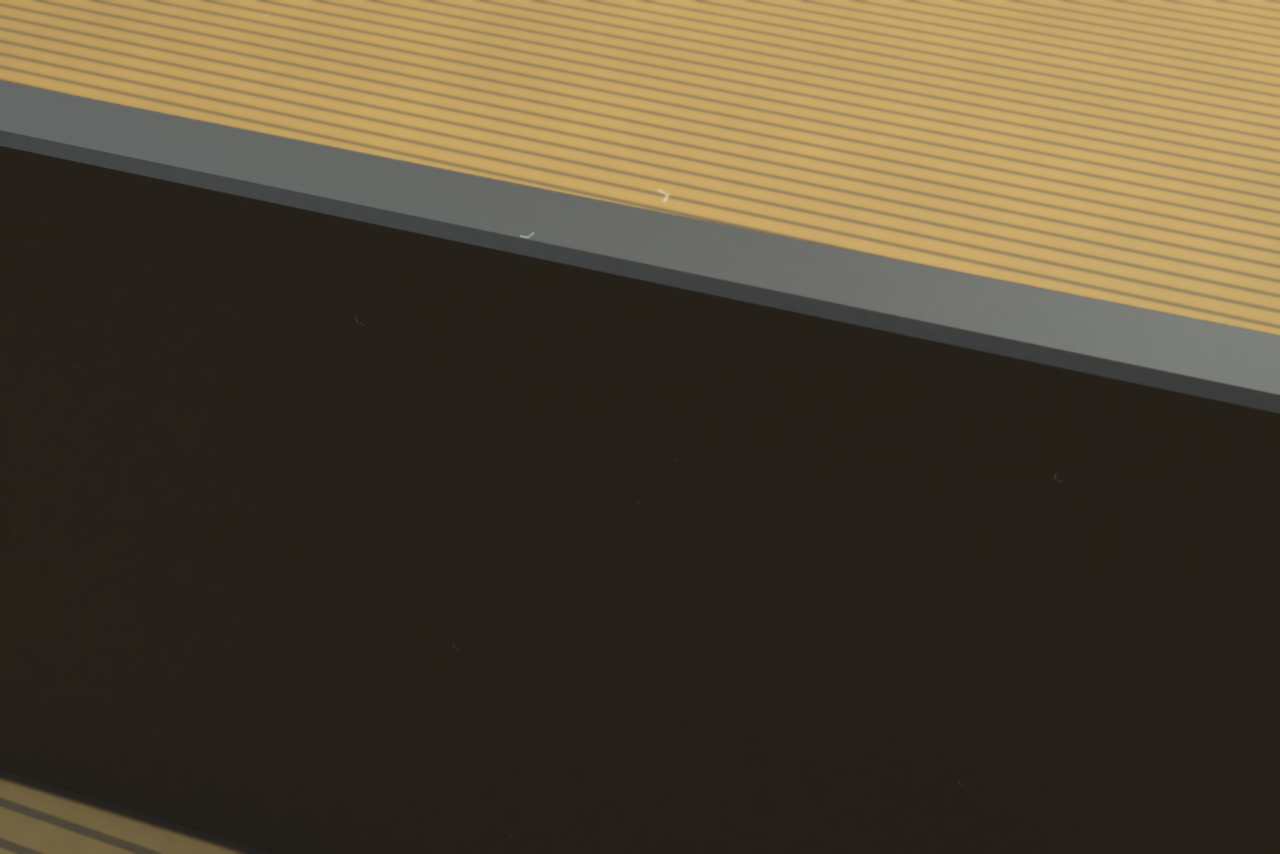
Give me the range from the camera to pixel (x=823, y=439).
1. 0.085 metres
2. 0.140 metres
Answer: 2
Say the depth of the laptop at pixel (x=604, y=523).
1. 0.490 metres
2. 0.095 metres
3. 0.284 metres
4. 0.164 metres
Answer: 4
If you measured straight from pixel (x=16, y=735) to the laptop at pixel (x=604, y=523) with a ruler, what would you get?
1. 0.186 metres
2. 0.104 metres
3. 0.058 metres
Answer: 1
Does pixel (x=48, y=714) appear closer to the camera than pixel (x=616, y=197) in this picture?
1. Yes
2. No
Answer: 1
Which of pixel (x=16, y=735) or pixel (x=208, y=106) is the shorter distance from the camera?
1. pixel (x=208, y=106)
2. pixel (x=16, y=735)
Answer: 2
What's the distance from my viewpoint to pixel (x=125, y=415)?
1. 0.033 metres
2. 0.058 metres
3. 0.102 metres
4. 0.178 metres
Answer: 4
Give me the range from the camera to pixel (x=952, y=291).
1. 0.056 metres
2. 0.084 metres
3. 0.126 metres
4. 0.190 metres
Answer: 3
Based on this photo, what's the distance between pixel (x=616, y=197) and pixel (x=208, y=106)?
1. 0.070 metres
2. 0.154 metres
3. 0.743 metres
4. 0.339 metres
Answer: 2
